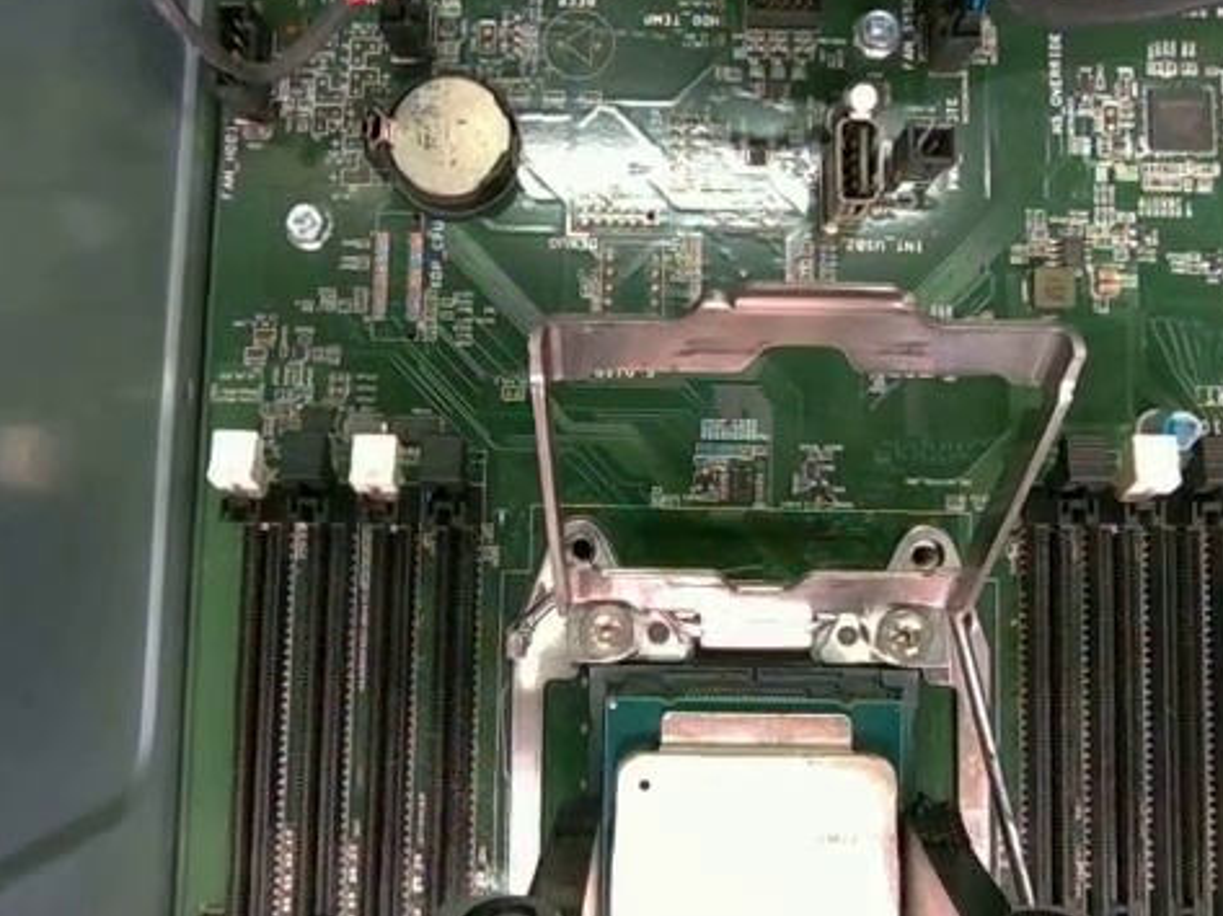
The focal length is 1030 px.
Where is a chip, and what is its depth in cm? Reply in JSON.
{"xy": [1180, 109], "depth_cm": 17.2}
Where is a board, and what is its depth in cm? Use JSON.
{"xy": [1133, 161], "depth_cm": 17.2}
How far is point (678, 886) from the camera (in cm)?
14.7
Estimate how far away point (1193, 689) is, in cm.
16.0
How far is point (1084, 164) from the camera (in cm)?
17.2
